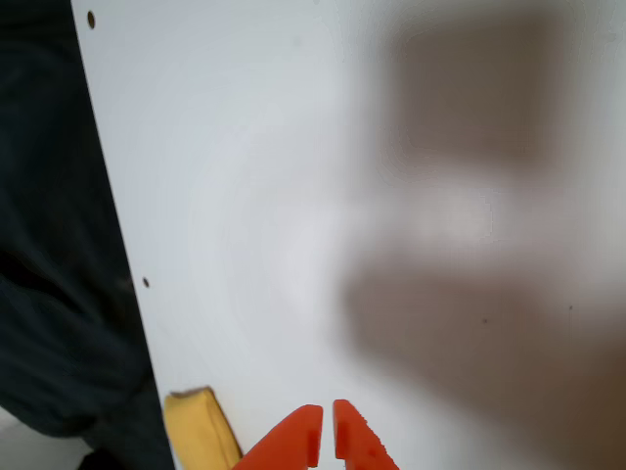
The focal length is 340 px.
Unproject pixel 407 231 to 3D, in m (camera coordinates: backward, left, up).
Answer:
(-0.102, -0.029, 0.002)

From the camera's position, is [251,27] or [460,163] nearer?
[460,163]

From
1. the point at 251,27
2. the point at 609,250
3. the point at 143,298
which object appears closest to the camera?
the point at 609,250

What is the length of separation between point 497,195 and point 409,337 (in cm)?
5.4

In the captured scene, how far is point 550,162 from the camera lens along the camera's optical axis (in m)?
0.08

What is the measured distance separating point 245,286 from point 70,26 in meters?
0.29

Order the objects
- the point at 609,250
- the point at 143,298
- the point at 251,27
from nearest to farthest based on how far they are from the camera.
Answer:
the point at 609,250
the point at 251,27
the point at 143,298

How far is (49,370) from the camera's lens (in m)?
0.43

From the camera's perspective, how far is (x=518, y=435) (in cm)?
10.2

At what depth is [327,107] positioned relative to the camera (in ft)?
0.34

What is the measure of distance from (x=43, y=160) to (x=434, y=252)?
354 mm

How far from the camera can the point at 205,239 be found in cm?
17.3

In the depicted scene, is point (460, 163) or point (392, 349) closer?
point (460, 163)

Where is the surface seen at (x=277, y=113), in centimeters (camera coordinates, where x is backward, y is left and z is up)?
(-11.8, 1.2, 4.4)

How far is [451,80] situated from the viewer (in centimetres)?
8.3

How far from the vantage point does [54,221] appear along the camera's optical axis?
0.33 meters

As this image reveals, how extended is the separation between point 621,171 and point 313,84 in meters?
0.08

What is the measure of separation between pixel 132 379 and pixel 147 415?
131 mm

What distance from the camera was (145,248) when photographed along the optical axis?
0.730 feet

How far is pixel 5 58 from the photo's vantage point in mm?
283

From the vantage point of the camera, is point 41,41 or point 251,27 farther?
point 41,41

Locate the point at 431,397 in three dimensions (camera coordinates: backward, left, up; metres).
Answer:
(-0.117, -0.041, -0.054)

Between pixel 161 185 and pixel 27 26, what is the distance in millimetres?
240
